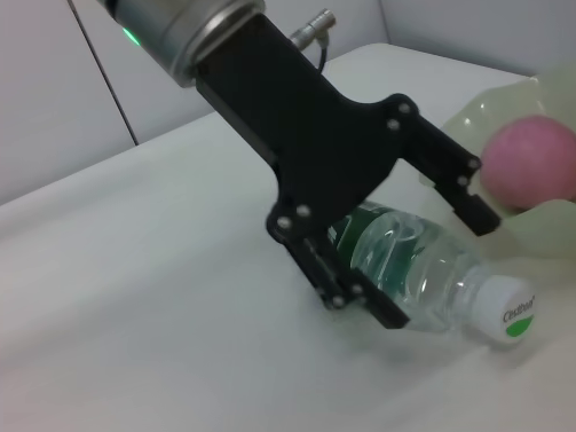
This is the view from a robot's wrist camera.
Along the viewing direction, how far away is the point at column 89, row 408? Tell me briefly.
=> Estimated at 437 mm.
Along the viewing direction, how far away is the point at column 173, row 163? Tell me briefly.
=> Estimated at 753 mm.
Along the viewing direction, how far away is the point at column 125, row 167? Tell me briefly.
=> Estimated at 783 mm.
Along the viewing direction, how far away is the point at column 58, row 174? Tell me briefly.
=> Estimated at 834 mm.
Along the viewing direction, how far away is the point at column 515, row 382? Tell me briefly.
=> Estimated at 347 mm.
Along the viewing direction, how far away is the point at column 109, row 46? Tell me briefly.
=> Estimated at 800 mm.
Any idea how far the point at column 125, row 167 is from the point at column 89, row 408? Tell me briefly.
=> Roughly 392 mm in a straight line.
